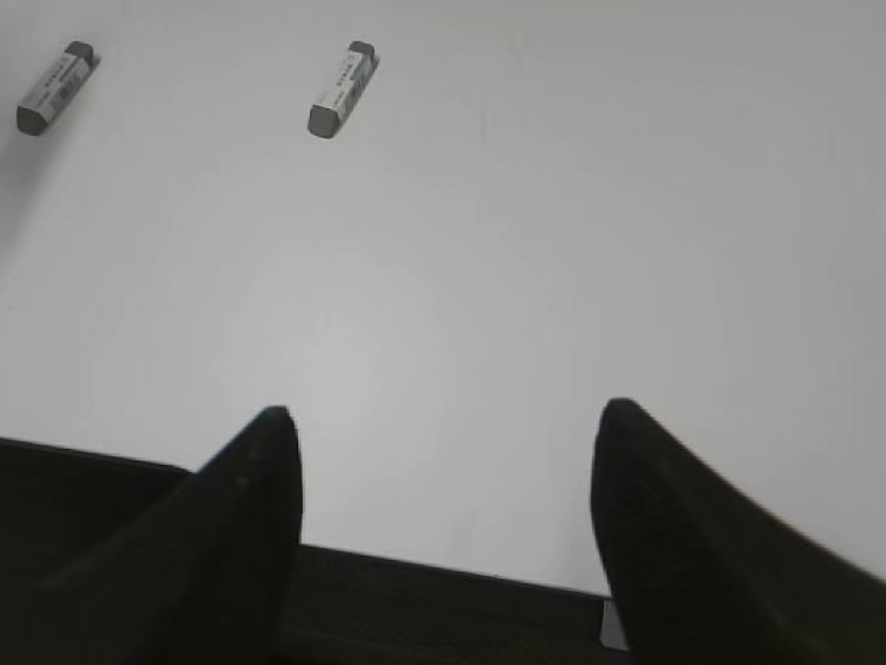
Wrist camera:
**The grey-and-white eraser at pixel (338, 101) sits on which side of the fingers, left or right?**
left

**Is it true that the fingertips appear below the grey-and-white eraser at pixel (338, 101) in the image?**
yes

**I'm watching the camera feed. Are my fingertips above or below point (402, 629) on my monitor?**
above

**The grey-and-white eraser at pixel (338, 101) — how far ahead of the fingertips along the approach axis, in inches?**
12.5

